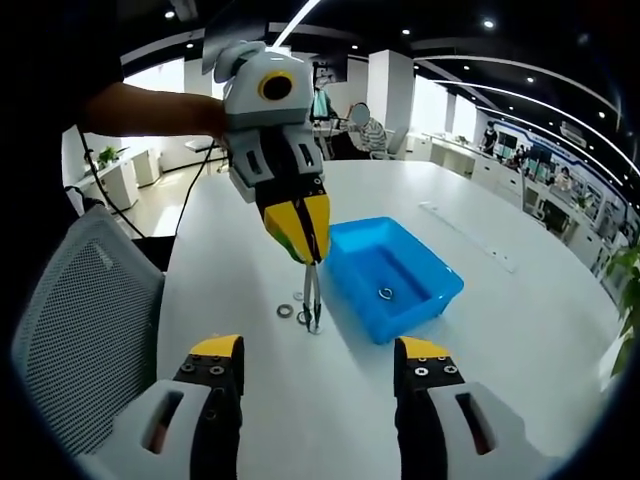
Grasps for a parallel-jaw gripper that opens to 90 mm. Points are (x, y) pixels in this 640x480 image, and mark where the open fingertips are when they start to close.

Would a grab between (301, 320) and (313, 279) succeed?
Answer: Yes

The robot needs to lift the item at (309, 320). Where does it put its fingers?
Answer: [[281, 286], [346, 293]]

